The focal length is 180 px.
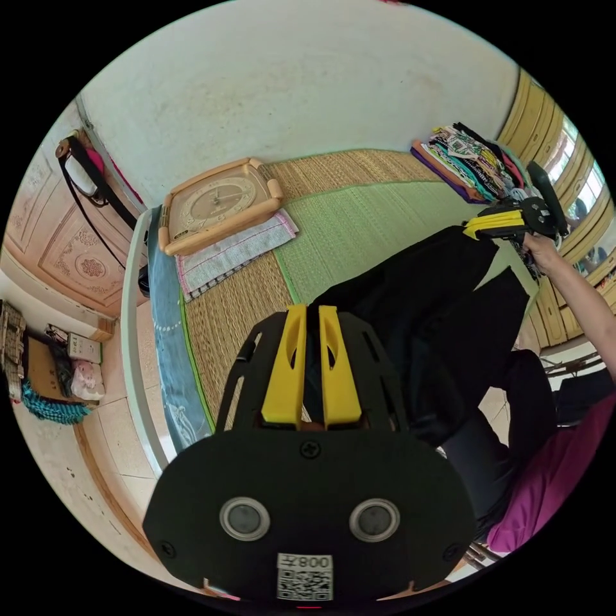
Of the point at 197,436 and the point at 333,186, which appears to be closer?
the point at 197,436

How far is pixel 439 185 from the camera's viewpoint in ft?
2.250

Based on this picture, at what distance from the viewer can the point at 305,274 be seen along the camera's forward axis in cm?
48.1

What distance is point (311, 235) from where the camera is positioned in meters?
0.520

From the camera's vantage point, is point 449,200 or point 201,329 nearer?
point 201,329

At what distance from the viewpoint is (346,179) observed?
0.617 m

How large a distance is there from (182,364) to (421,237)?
857 mm

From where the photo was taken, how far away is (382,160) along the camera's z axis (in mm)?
696

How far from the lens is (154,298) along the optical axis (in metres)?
0.446

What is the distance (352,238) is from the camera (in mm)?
524

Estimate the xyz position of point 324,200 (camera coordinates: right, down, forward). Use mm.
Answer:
(48, -406, 570)

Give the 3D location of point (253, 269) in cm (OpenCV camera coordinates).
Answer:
(-16.0, -12.7, 48.2)

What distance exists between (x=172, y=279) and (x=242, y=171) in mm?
504

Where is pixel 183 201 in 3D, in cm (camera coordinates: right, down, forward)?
(-49.0, -43.4, 51.0)

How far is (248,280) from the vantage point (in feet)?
1.544

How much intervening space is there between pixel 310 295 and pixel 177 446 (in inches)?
21.79

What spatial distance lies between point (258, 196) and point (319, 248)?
0.278 metres

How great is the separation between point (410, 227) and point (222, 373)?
0.757 metres

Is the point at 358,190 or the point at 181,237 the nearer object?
the point at 181,237

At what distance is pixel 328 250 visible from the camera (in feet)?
1.659

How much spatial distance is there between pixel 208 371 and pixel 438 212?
1036 millimetres
